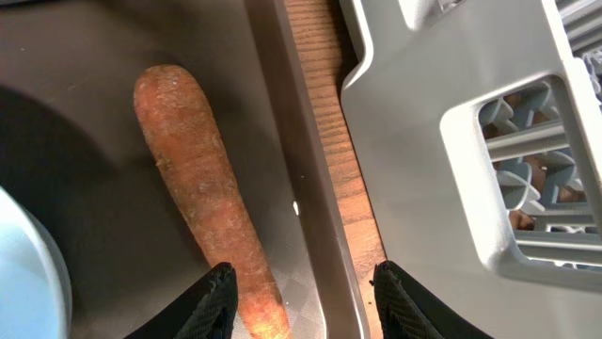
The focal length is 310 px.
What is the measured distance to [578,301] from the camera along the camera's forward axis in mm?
91

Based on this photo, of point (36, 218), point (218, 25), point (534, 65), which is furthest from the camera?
point (218, 25)

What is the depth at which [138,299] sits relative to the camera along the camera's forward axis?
0.119 meters

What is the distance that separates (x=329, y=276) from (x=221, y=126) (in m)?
0.086

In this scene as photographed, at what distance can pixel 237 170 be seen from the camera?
5.54 inches

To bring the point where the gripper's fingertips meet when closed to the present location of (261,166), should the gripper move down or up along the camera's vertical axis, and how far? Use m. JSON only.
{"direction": "up", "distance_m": 0.036}

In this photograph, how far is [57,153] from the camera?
116 mm

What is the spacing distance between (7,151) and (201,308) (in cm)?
10.4

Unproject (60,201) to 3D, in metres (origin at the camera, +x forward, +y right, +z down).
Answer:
(0.114, -0.092, 0.012)

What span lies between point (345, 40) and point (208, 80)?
8.5 centimetres

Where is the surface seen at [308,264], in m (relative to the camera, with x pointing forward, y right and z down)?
(0.147, 0.002, 0.045)

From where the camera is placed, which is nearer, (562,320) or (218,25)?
(562,320)

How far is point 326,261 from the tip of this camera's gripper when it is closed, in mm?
52

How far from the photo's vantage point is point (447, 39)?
108 millimetres

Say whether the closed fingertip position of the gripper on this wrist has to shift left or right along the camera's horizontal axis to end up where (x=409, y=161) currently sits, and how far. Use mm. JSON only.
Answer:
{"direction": "right", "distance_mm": 49}

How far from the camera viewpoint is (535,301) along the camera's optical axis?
4.01 inches

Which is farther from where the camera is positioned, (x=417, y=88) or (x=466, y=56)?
(x=417, y=88)

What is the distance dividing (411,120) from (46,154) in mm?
146

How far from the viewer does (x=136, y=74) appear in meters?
0.131

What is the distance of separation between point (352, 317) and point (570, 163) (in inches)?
7.38

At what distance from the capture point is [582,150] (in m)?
0.083

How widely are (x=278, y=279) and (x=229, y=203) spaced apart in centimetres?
4.9

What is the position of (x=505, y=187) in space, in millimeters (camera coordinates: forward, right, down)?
(184, 123, 11)

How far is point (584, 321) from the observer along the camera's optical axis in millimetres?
91

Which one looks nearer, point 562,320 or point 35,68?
point 562,320

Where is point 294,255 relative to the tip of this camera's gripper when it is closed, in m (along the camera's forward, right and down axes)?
(0.050, -0.003, 0.007)

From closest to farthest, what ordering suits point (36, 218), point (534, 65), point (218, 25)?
point (534, 65) → point (36, 218) → point (218, 25)
